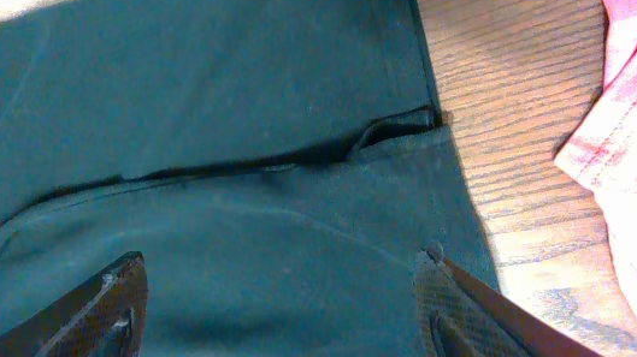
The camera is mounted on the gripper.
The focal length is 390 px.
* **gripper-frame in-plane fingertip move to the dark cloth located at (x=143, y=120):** 91 millimeters to the left, 27 millimeters down
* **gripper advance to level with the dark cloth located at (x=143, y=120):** 171 millimeters
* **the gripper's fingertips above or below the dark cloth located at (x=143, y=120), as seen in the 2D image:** below
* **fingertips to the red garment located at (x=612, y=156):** 180 millimeters
